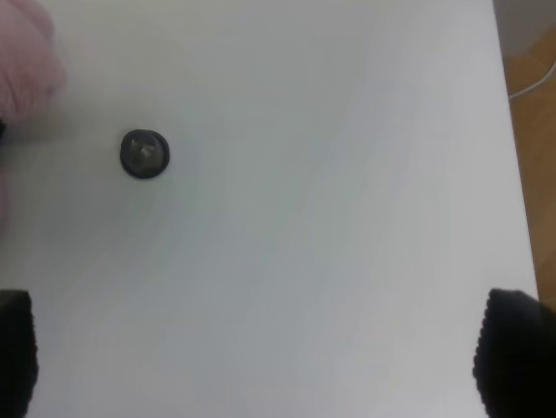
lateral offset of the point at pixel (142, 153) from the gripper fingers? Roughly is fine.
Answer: left 0.06 m
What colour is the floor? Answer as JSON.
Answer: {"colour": "brown"}
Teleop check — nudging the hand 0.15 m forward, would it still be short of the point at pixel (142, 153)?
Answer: yes
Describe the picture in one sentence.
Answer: A small, round, dark object sits on a white tabletop, with something pink and soft-looking at the left edge, black gripper tips in the lower corners and a brown floor with a pale cable at the right.
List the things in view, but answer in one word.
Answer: Table
